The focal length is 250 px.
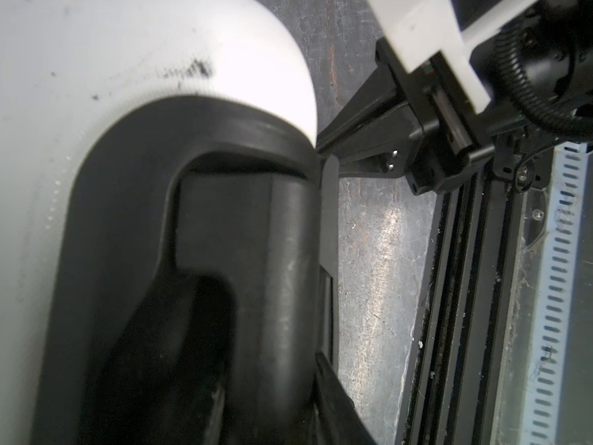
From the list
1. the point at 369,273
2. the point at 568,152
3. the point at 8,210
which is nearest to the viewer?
the point at 8,210

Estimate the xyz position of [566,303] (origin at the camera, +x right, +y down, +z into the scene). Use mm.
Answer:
(322, 91, 328)

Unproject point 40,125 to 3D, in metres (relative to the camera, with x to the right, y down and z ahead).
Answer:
(-0.066, -0.023, 0.058)

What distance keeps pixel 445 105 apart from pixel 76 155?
173 millimetres

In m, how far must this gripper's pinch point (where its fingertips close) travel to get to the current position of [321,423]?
0.042

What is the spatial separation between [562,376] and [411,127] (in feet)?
1.206

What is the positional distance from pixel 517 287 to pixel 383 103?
0.300 m

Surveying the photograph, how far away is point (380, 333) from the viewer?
30.5 centimetres

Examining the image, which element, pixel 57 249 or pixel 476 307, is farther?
pixel 476 307

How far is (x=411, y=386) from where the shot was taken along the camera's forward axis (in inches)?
11.99

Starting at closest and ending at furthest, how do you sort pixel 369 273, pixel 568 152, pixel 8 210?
1. pixel 8 210
2. pixel 369 273
3. pixel 568 152

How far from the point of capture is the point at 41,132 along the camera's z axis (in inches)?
2.29

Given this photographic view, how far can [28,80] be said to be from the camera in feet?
0.191

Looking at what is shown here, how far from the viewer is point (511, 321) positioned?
32.0cm

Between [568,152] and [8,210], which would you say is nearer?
[8,210]

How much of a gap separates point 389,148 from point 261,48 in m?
0.112

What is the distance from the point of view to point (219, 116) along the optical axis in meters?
0.062

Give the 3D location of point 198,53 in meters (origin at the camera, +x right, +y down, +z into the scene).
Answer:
(-0.027, -0.043, 0.065)

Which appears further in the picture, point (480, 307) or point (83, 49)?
point (480, 307)

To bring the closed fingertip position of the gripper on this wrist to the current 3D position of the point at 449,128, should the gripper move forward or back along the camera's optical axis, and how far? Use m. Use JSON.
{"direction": "forward", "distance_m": 0.055}

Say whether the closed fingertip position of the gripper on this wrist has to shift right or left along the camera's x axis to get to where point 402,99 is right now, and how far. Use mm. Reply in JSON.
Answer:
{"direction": "right", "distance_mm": 72}

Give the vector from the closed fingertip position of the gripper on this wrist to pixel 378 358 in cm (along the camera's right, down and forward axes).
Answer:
(10.3, 9.9, 20.7)

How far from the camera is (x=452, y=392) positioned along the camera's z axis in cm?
30.9

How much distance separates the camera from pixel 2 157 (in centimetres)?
5.7

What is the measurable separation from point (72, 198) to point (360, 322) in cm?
30.3

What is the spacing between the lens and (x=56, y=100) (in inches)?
2.32
